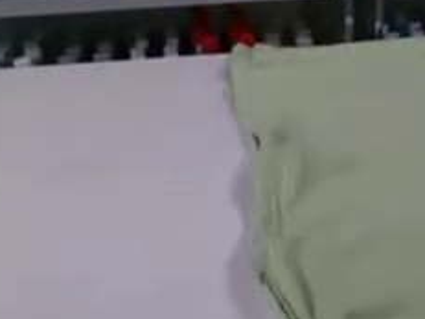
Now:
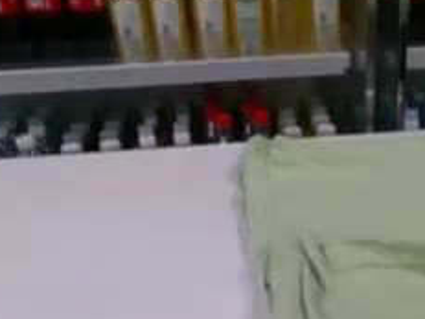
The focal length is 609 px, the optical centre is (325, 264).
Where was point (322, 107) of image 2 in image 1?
[306, 31]
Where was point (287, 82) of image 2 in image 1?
[272, 5]
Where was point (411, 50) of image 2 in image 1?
out of view
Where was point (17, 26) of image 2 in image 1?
out of view
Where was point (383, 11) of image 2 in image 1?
out of view
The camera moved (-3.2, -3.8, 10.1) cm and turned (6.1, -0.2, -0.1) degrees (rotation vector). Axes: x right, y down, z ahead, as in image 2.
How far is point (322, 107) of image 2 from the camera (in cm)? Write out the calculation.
In image 1: (306, 31)
Lens distortion: small
Corrected for the turn = (306, 31) rotated by (-6.1, 0.2, 0.1) degrees = (309, 103)
Shift in x = 309 - 322 = -13 px
Pixels from centre = 309 - 325 = -16 px
Depth = (focal length × move right - pixels from centre × move ahead) / shift = (609 × (-3.2) - (-16) × 10.1) / (-13) = (-1948.8 - (-161.6)) / (-13) = -1787.2 / (-13) = 137.5 cm
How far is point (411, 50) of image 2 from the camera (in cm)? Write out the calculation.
In image 1: out of view, so can't triangulate
Estimated depth ≈ 118.5 cm
